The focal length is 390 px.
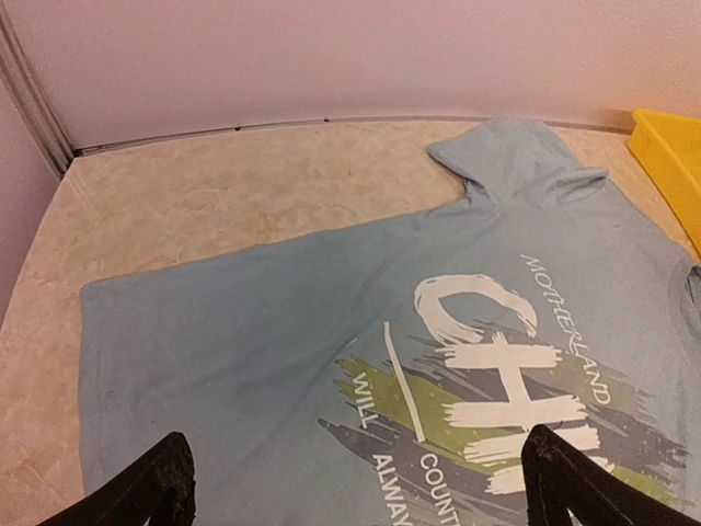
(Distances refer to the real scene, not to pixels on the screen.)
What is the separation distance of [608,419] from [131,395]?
38.4 centimetres

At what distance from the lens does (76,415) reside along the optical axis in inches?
9.81

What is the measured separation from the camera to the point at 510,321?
0.984 ft

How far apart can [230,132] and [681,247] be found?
56.6 centimetres

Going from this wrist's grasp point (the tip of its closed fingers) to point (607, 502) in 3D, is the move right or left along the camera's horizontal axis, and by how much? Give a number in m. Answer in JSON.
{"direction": "right", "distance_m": 0.049}

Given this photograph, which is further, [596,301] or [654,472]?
[596,301]

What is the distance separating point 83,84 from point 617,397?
0.680 metres

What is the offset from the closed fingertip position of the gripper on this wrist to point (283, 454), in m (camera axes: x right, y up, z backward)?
(-0.049, -0.081, -0.150)

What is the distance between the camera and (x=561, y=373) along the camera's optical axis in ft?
0.897

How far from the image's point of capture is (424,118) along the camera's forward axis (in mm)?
486

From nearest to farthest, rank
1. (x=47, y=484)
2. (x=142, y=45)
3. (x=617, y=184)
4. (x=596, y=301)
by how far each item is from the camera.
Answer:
(x=47, y=484)
(x=596, y=301)
(x=142, y=45)
(x=617, y=184)

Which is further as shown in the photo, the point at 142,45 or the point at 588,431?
the point at 142,45

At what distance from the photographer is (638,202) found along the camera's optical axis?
0.389 meters

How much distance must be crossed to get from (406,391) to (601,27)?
500 mm

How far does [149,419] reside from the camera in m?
0.254

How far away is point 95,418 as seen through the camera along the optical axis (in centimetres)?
25.0

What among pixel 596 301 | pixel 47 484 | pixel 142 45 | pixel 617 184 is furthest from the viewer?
pixel 617 184

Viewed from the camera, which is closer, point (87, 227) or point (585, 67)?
point (87, 227)

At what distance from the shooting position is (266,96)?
1.478ft

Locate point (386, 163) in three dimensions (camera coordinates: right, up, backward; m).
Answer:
(0.037, 0.108, -0.408)

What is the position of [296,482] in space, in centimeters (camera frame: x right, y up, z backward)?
(-3.8, -14.9, -23.4)

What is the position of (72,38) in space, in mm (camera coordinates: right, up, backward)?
(-337, 272, -327)

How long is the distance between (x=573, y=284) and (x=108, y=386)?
1.371 ft

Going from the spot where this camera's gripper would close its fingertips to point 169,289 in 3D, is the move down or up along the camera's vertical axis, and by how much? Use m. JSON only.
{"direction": "up", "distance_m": 0.028}

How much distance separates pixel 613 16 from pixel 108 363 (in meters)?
0.683

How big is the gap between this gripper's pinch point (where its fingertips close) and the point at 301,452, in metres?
0.175

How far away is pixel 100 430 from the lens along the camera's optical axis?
0.245 metres
